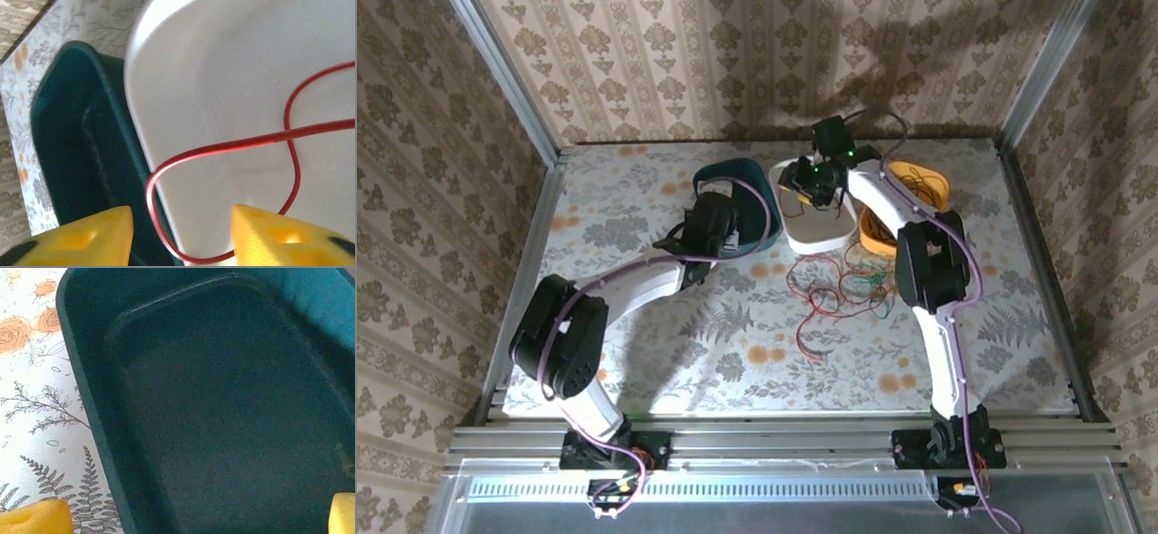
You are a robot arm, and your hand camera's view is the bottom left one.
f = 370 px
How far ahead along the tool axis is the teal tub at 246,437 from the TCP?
4.9 in
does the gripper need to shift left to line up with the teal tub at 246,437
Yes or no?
no
